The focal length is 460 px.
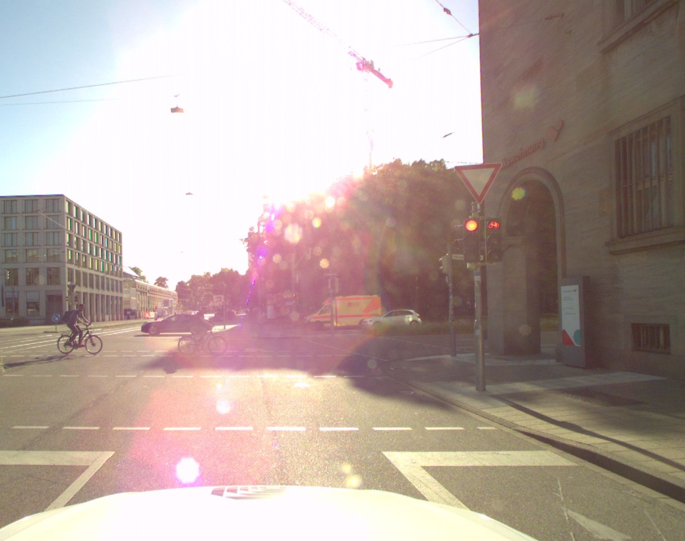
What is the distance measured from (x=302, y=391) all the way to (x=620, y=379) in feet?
18.5

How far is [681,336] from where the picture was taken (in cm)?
939

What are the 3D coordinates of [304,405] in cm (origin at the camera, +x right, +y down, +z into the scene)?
(-68, 224, 767)

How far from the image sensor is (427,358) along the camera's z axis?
589 inches

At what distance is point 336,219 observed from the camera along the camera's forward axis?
4544 centimetres

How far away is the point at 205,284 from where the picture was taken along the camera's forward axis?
76317mm

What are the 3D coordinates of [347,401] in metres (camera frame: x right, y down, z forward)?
(0.02, 2.27, 8.16)

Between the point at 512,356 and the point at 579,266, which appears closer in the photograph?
the point at 579,266

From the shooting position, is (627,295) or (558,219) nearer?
(627,295)

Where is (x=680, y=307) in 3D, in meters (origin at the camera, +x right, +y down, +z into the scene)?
(5.60, 0.69, 9.41)

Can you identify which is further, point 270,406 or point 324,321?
point 324,321

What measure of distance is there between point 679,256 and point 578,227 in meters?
2.55

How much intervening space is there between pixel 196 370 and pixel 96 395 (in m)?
4.02

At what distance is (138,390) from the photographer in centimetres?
843

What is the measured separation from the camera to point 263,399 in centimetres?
808

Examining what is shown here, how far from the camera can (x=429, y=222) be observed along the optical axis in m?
45.9

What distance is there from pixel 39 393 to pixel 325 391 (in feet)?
18.2

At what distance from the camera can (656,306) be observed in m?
9.87

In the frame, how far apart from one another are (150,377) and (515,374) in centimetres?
810

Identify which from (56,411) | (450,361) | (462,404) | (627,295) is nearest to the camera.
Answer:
(56,411)

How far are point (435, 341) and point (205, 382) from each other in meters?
13.9

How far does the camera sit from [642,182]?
10316 millimetres

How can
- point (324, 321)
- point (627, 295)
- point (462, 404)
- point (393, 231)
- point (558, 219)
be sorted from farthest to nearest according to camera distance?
point (393, 231) → point (324, 321) → point (558, 219) → point (627, 295) → point (462, 404)
